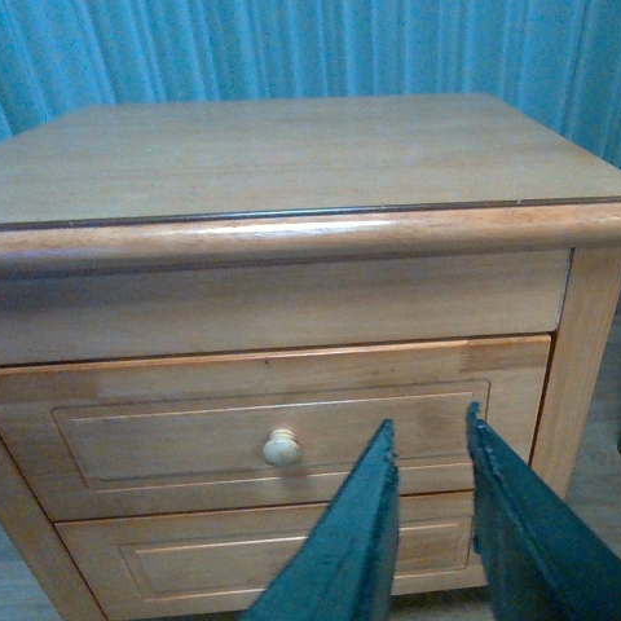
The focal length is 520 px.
Can you tell me how I should move the hand, sideways, vertically and forward or back, to get to the like drawer at [251, 558]?

11.8cm left / 32.7cm down / 19.8cm forward

